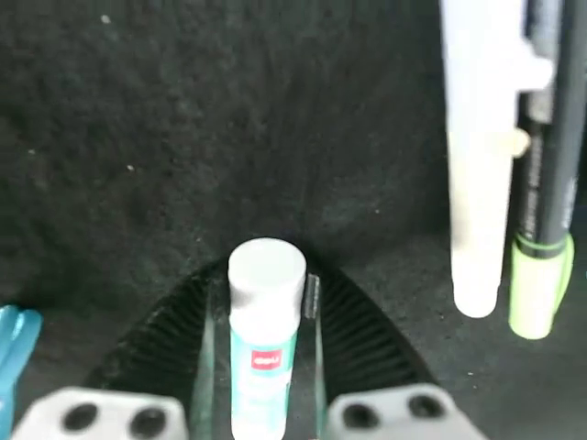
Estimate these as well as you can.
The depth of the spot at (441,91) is 0.091m.
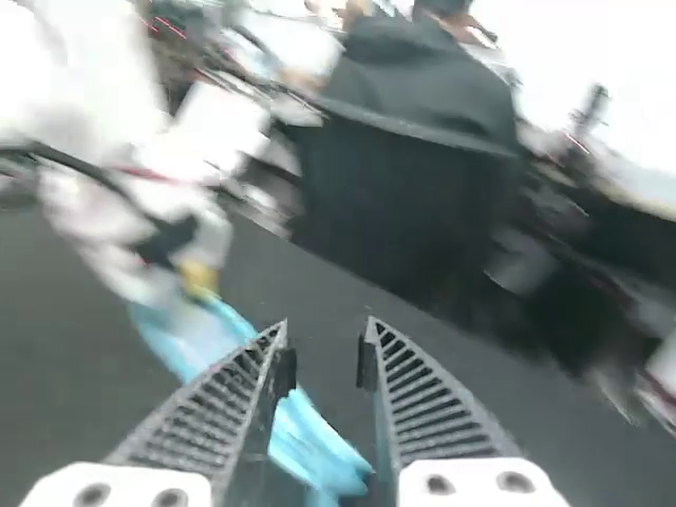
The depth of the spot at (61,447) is 0.340m.
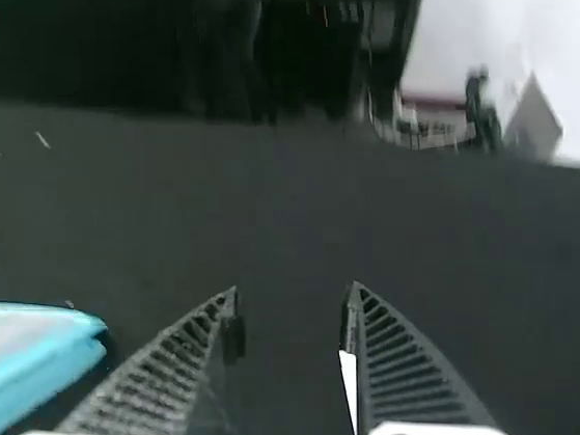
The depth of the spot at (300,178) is 0.385m.
